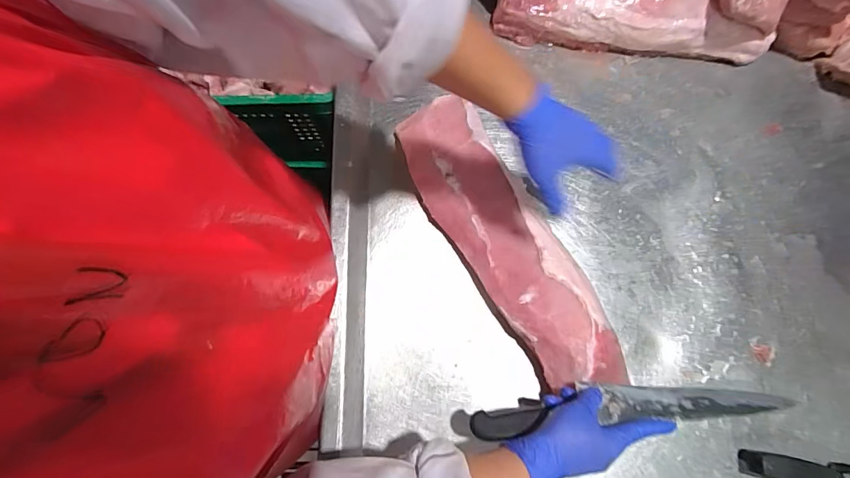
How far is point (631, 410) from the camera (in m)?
0.472
